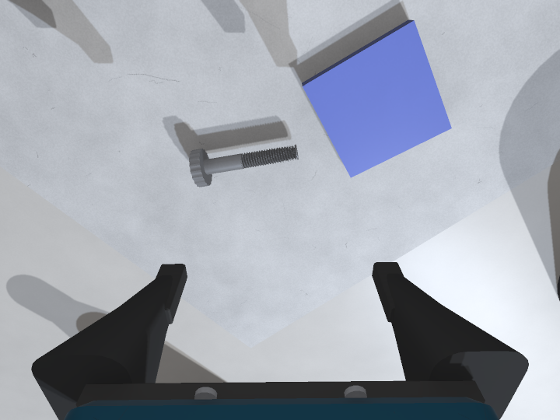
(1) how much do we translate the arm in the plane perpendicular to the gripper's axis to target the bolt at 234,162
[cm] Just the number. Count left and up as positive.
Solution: [+2.2, +1.8]
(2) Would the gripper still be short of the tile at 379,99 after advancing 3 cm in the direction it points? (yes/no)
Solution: yes
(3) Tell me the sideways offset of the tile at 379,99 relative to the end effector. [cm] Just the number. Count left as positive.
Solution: -4.7
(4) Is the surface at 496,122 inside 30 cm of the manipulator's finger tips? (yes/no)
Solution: yes
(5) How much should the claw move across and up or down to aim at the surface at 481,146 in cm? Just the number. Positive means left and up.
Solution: [-10.4, +2.2]
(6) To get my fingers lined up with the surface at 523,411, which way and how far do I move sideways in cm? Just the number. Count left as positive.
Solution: -20.6
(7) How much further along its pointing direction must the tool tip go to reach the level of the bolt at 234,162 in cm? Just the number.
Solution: 6.1
